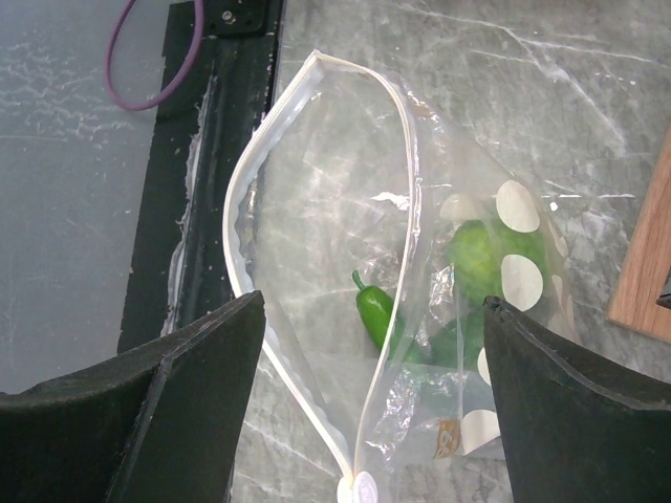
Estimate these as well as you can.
How far are the pincers' tips from the bag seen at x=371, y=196? ~10.3 inches
If the hand keeps moving straight where it points, how far until the fingertips are level with the green pepper seen at x=374, y=303? ~4.2 inches
